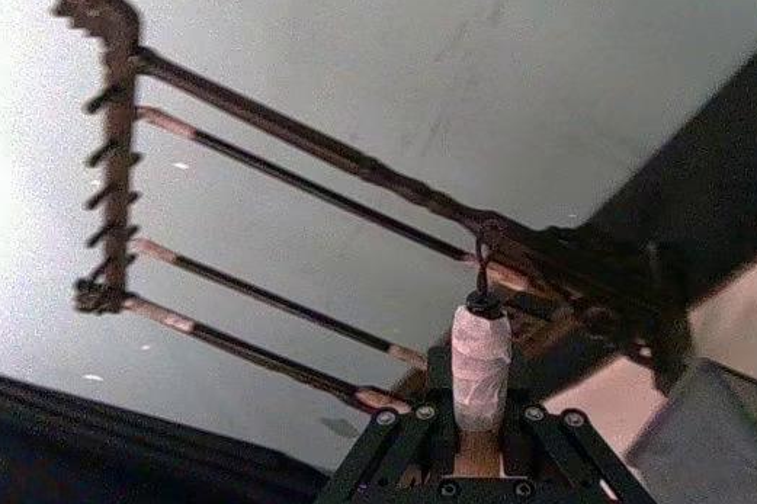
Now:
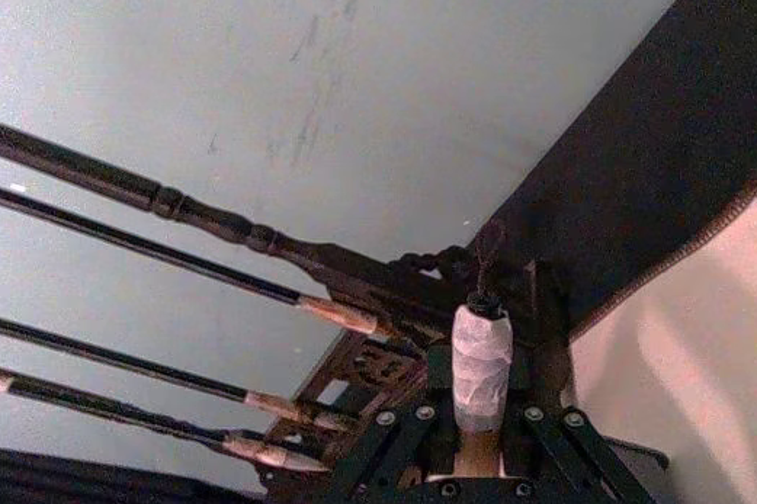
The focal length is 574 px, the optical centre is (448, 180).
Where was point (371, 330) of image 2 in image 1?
[521, 287]
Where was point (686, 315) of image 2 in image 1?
out of view
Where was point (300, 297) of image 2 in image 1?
[463, 253]
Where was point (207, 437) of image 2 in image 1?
[342, 389]
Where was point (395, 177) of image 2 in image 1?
[513, 170]
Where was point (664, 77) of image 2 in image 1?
out of view
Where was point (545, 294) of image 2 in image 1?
[665, 271]
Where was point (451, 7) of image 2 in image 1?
[584, 18]
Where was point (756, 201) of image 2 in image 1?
out of view
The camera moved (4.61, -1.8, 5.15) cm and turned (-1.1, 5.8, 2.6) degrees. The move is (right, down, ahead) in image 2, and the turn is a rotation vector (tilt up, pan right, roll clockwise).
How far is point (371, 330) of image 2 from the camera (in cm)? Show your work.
In image 1: (521, 287)
Lens distortion: small
Corrected for the turn = (521, 287) rotated by (1.1, -5.8, -2.6) degrees = (467, 273)
Parallax in x = 467 - 371 = 96 px
Pixels from centre = 467 - 448 = 19 px
Depth = (focal length · move right - pixels from centre · move ahead) / parallax = (574 · 4.61 - 19 · 5.15) / 96 = (2646.14 - 97.85) / 96 = 2548.29 / 96 = 26.5 cm
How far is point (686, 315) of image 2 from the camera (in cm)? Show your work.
In image 1: out of view, so can't triangulate
Estimated depth ≈ 22.7 cm
